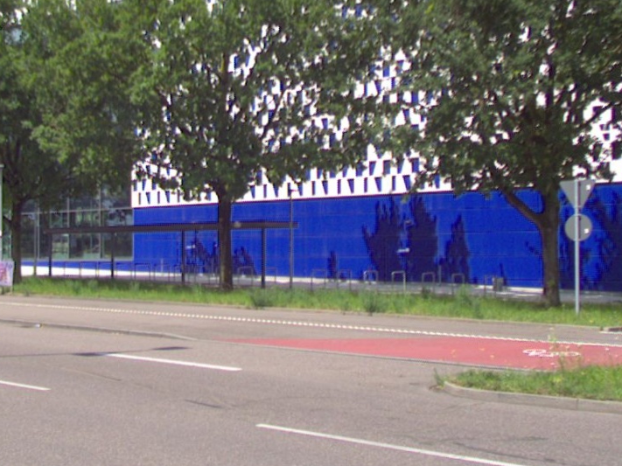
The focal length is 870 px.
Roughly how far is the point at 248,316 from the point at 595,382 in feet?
41.5

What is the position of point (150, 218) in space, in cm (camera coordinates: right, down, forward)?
(-930, -83, 4942)

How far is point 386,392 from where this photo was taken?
11033mm

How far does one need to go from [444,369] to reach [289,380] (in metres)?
3.17

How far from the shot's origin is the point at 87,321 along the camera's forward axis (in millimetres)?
20963

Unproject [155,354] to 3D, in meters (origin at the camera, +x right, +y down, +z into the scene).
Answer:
(-2.66, 2.03, 14.70)

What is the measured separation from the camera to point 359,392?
433 inches

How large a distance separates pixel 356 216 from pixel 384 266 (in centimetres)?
275

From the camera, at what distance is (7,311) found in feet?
80.4

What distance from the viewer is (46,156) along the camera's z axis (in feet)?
105

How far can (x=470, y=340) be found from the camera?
699 inches

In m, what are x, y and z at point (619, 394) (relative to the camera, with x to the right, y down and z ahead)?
(3.36, 1.74, 10.23)

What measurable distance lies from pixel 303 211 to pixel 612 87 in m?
20.2

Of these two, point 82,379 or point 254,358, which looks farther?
point 254,358

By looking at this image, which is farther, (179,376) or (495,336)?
(495,336)

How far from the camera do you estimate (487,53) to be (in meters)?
20.8

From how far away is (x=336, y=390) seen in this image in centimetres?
1096

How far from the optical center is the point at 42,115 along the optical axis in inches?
1303

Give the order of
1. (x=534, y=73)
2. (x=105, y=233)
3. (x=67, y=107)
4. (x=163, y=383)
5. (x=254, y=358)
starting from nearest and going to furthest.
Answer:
1. (x=163, y=383)
2. (x=254, y=358)
3. (x=534, y=73)
4. (x=67, y=107)
5. (x=105, y=233)

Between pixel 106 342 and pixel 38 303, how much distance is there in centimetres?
1168

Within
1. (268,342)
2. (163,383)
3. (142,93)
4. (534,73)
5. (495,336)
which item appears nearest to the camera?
(163,383)

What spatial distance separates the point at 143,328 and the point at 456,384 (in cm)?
1015
